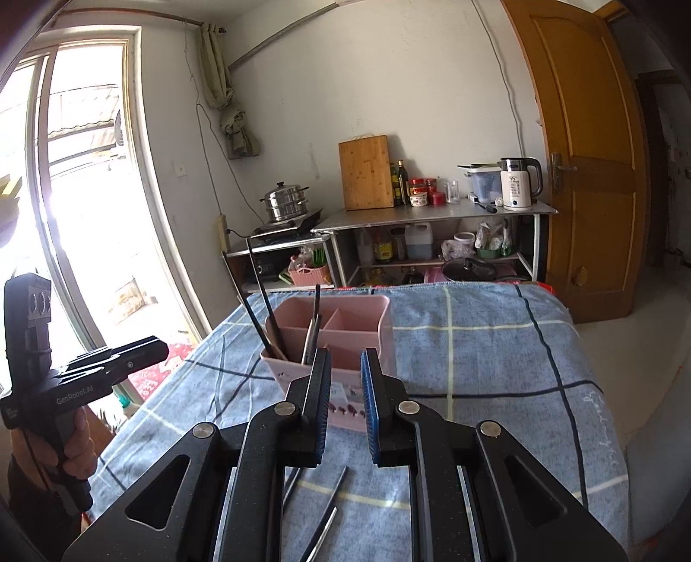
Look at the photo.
### Could you estimate how far the spot at 344,235 is from the camera, in inches?
56.5

### How far off is the desk at 496,368 from the spot at 470,131, in inches?
57.0

### Depth comparison between the desk at 496,368 and the spot at 447,84: which is farther?
spot at 447,84

### Okay, the spot at 470,131 versus the spot at 339,436: which one's closer to the camera?
spot at 339,436

